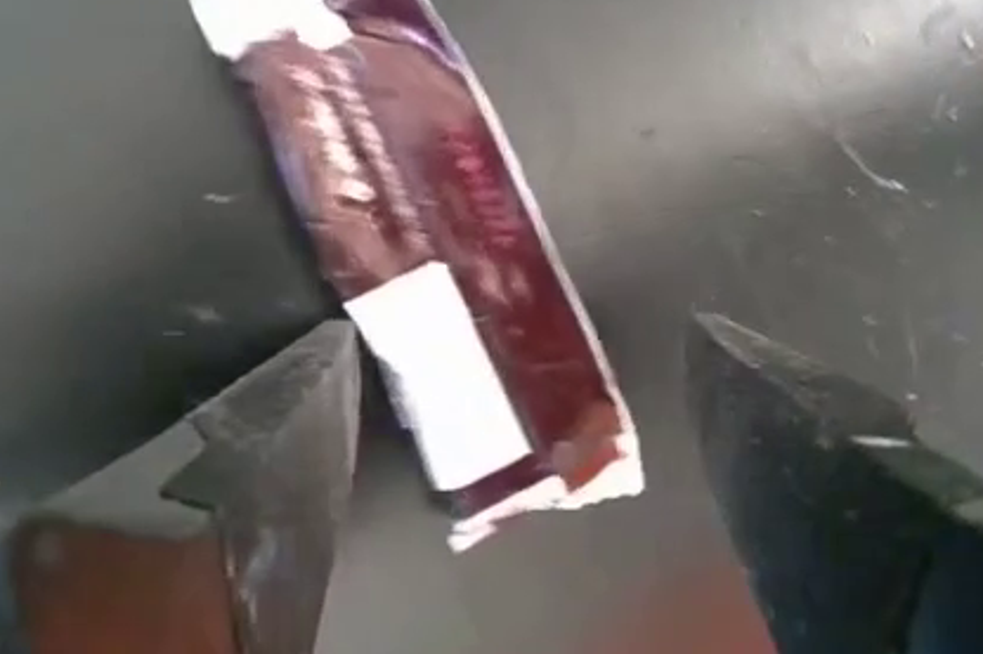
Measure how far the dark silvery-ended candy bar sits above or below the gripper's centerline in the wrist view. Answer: Up by 12 mm
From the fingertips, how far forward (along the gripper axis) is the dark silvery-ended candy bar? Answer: About 6 mm
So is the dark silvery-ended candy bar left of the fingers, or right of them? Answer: Left
